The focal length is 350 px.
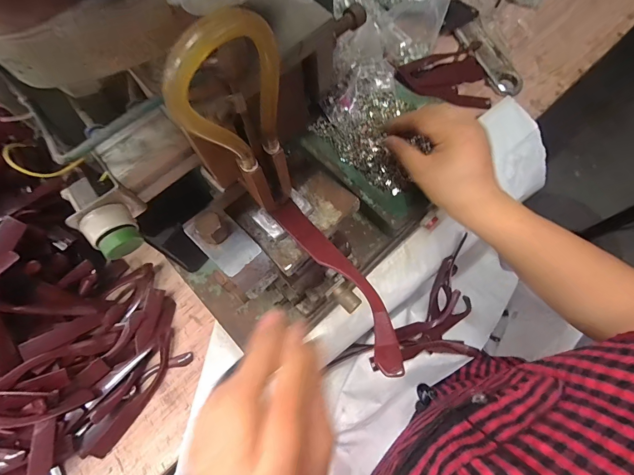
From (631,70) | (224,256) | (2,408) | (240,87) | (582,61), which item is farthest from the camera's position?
(631,70)

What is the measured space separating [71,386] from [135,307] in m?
0.096

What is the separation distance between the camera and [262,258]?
244 millimetres

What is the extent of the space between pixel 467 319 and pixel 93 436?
50.4 centimetres

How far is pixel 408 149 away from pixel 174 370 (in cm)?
35.4

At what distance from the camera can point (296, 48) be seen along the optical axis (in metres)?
0.168

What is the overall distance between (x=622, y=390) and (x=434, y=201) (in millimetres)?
198

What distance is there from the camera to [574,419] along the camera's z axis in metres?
0.214

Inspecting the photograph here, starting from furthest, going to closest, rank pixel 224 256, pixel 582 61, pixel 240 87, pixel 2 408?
pixel 582 61
pixel 2 408
pixel 224 256
pixel 240 87

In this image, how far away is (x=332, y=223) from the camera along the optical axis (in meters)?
0.257

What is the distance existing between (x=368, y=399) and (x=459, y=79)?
1.567ft

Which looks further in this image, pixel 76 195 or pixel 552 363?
pixel 552 363

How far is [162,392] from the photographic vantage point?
391 mm

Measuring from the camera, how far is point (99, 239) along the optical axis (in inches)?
6.52

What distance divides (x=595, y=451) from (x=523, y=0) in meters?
0.673

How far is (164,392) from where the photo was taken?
0.391m

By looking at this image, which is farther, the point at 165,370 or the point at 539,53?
the point at 539,53

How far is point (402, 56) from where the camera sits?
0.531 m

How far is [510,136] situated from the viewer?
484mm

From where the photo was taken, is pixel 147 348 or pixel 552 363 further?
pixel 147 348

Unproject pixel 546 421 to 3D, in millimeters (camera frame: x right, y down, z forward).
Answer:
(149, 120, 225)

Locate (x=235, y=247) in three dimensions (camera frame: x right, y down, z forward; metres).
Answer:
(-0.058, 0.007, 0.246)

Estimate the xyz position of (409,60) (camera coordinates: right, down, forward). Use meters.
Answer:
(0.142, -0.273, 0.533)
